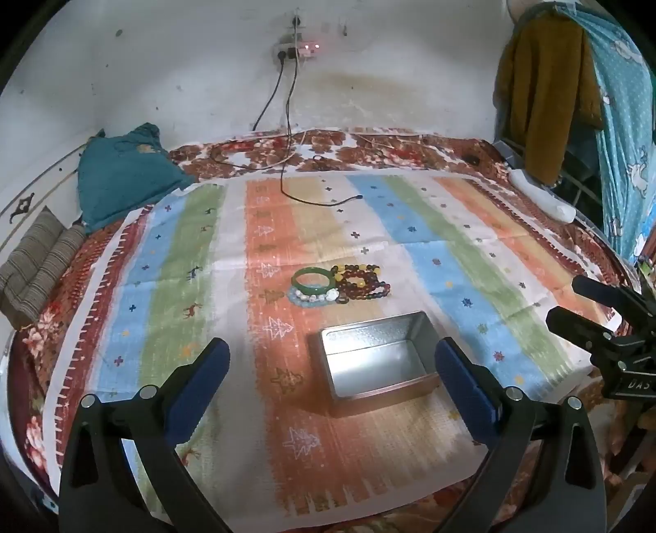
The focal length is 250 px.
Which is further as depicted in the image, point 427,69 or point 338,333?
point 427,69

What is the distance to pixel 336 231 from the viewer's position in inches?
21.30

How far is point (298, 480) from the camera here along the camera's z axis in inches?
7.63

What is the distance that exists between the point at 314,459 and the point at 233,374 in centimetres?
14.6

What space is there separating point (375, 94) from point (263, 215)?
0.825m

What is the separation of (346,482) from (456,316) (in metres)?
0.305

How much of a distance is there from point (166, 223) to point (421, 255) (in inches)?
24.20

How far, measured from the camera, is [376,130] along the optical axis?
1.024 m

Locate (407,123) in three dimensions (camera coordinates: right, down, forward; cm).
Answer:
(36.4, -71.5, 103.6)

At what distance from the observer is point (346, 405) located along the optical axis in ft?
0.768

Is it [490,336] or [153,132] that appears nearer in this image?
[490,336]

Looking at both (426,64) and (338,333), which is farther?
(426,64)

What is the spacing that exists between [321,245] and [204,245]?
0.806 feet

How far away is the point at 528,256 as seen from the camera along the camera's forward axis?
0.536 m

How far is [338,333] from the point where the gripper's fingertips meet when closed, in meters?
0.171

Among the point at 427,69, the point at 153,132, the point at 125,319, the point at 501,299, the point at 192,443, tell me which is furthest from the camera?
the point at 427,69

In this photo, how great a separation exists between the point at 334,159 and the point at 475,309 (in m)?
0.715

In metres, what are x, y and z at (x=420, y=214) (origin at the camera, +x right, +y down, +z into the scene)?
(0.235, -0.149, 0.628)

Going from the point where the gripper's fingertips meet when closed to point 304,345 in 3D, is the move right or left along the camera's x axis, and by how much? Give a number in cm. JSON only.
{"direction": "left", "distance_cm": 3.9}

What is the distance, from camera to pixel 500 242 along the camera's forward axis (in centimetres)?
57.3

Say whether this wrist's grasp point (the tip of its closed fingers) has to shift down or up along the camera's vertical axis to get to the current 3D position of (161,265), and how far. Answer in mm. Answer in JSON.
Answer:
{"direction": "up", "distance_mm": 46}

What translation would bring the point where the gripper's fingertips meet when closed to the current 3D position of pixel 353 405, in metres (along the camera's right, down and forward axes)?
(0.022, 0.107, 0.107)

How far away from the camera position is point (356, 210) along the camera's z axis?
616 millimetres

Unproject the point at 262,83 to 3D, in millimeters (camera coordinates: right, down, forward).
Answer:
(-285, -765, 795)

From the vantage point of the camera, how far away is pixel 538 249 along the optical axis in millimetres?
567

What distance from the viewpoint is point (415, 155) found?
954mm

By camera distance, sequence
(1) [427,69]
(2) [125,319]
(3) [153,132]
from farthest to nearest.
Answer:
1. (1) [427,69]
2. (3) [153,132]
3. (2) [125,319]
